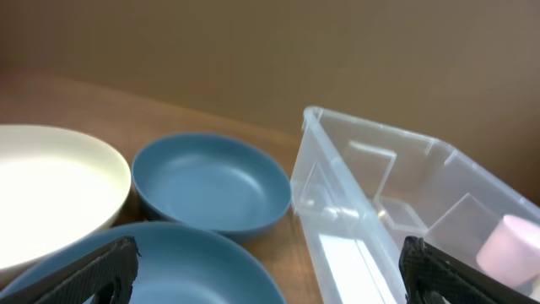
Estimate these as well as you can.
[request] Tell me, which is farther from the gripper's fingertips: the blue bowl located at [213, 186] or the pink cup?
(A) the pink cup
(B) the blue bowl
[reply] A
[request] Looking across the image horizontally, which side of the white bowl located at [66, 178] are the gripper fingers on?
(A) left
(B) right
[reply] B
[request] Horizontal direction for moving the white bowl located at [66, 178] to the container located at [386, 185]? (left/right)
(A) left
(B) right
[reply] B
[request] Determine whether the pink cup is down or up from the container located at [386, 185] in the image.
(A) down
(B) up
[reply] A
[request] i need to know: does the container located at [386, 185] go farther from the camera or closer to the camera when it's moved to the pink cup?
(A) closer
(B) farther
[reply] A
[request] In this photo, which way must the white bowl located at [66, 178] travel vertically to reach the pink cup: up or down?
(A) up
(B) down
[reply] B
